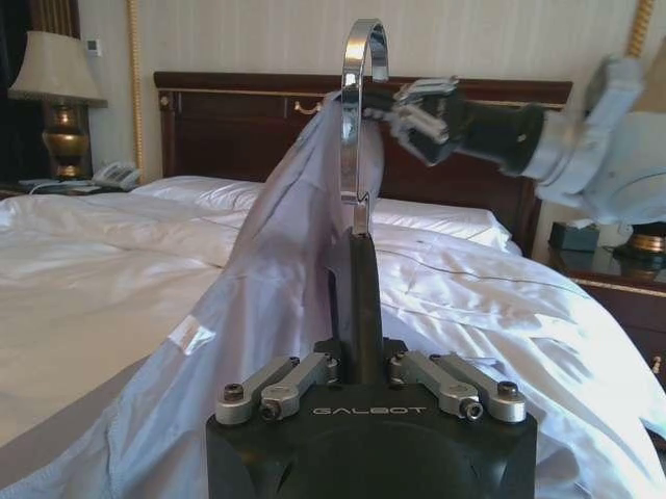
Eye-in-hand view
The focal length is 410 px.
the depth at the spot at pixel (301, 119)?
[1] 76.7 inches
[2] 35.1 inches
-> 1
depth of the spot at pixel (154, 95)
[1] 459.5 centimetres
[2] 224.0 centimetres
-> 2
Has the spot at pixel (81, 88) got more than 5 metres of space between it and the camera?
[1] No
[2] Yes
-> 1
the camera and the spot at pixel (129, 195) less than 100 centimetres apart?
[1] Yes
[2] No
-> 2
